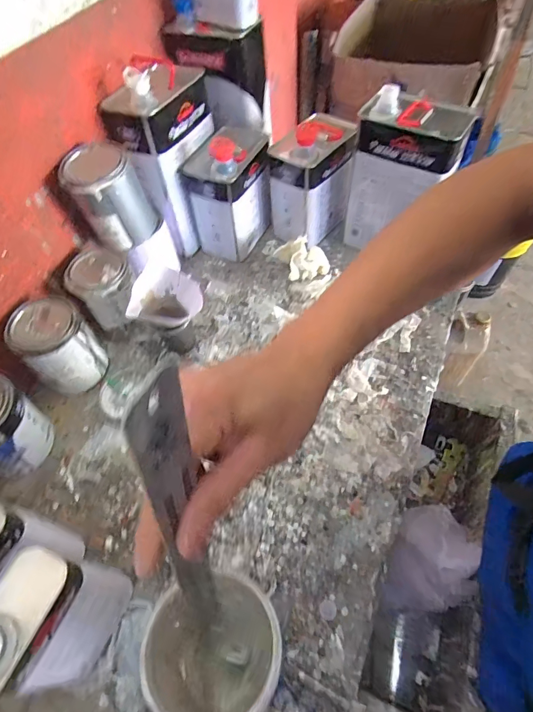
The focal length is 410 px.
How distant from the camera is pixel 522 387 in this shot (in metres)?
1.540

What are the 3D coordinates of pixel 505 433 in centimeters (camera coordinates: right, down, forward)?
(39.7, 12.9, 68.3)

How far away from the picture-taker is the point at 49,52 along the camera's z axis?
577mm

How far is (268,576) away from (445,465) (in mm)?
447

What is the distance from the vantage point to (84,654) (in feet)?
1.488

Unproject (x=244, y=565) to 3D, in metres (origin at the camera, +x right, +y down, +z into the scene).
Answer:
(-0.028, 0.269, 0.530)

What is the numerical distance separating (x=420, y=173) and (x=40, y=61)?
0.587 m

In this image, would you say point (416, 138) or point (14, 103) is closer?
point (14, 103)

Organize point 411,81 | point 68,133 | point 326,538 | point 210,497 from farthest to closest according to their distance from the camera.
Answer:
1. point 411,81
2. point 68,133
3. point 326,538
4. point 210,497

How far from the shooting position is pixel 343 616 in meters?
0.500

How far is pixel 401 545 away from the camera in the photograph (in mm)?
609

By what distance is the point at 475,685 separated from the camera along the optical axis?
1.640ft

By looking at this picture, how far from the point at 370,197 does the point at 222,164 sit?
0.274 m

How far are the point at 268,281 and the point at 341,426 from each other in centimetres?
32.5

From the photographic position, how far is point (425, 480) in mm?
797

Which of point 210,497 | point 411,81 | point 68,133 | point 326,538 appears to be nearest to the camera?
point 210,497

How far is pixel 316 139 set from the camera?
2.457ft

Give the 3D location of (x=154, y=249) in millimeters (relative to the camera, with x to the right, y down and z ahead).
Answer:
(-202, -193, 743)

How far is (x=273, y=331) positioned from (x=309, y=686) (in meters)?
0.484

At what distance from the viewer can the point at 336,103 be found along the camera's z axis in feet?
3.667

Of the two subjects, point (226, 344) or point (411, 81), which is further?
point (411, 81)

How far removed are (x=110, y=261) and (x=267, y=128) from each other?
420 mm

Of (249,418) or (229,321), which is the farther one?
(229,321)
